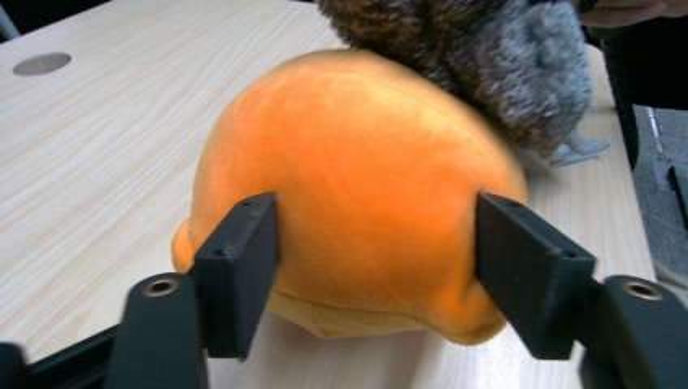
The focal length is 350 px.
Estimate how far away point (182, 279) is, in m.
0.063
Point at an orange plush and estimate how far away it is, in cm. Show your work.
Position in the image: (343, 135)
Endpoints: (213, 132), (472, 253)
Apparent span = √((472 - 213)² + (253 - 132)²) = 286 px
Physical span ≈ 7.7 cm
Distance = focal length × physical span / apparent span = 350 × 7.7 / 286 = 9.4 cm
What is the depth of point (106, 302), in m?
0.173
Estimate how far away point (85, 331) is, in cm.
16.3
